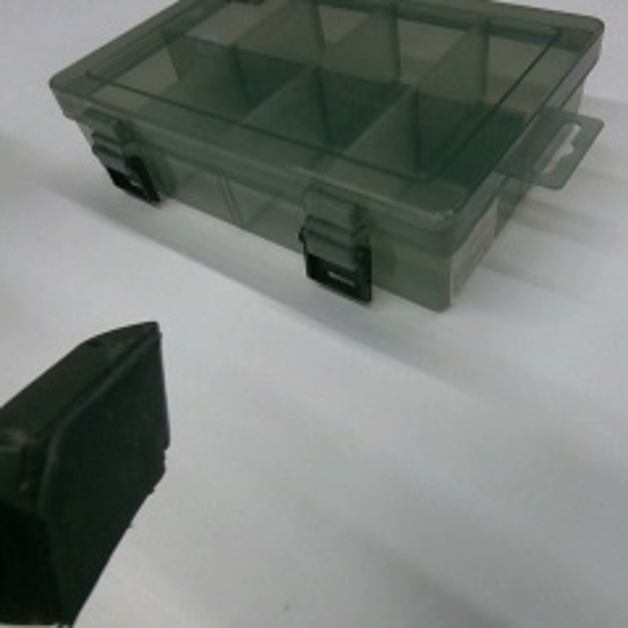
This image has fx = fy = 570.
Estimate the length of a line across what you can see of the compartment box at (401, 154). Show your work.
Real span ≈ 19.7 cm
Opposite edges: (95, 154), (582, 154)
Span in pixels = 582 - 95 = 487 px
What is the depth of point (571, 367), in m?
0.183
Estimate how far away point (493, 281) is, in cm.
20.8
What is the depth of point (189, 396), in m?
0.193
